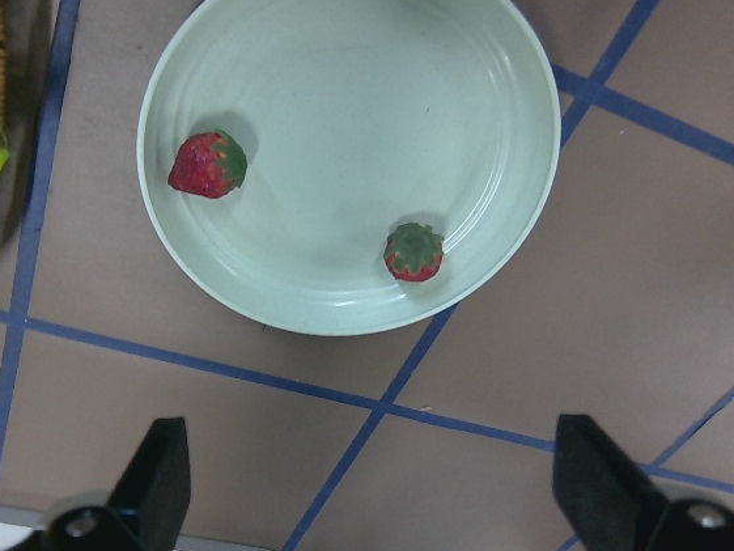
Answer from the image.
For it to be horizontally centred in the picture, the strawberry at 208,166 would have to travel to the right.
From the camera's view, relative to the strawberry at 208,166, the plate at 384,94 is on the right.
